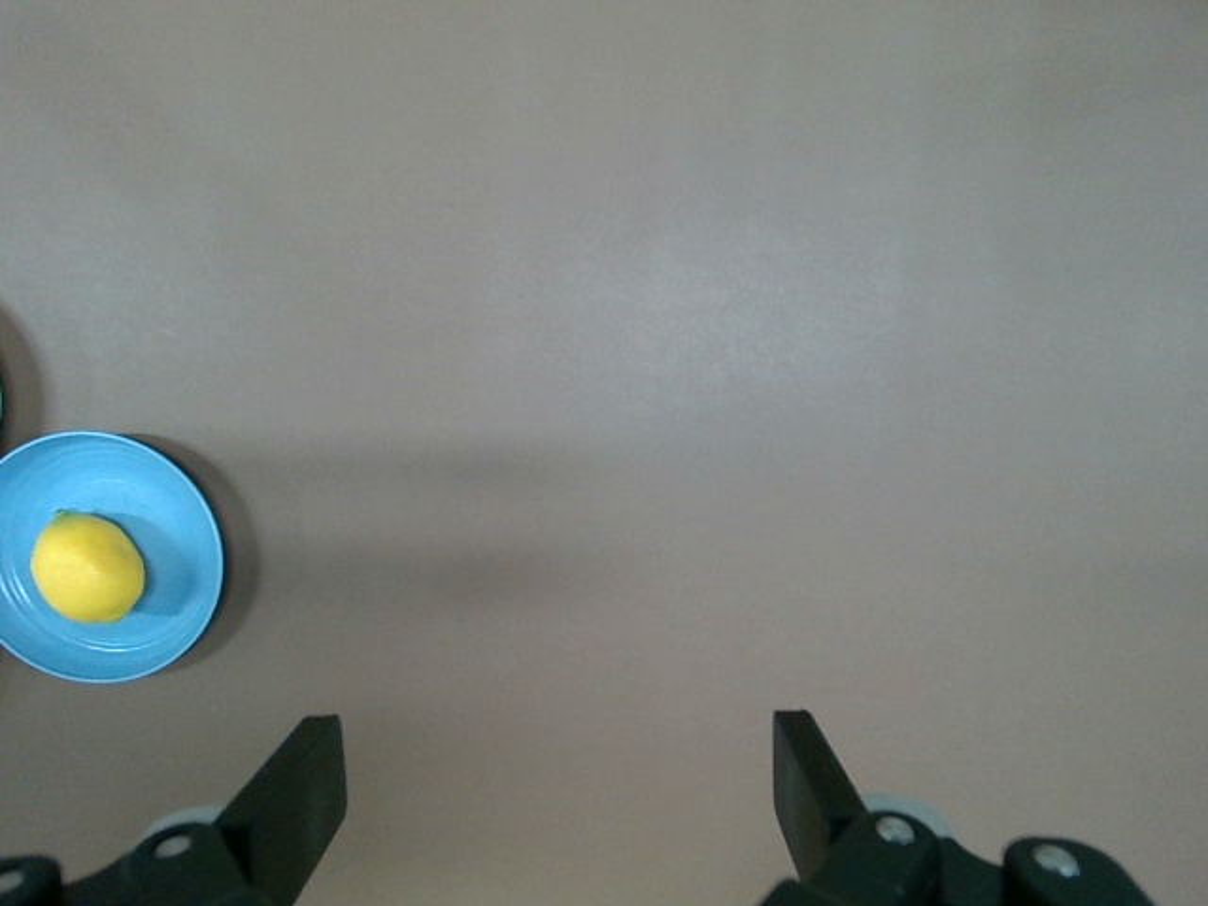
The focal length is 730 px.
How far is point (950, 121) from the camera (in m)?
0.55
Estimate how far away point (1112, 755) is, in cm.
61.5
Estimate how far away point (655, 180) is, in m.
0.56
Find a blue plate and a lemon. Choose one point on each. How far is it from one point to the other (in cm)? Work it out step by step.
Blue plate: at (170, 623), depth ~ 58.1 cm
Lemon: at (87, 567), depth ~ 53.2 cm
Offset in the image plane ~ 6.2 cm
Depth offset = 58.1 - 53.2 = 4.9 cm
Straight-line distance = sqrt(offset in the image plane**2 + depth offset**2) = sqrt(6.2**2 + 4.9**2) = 7.9 cm
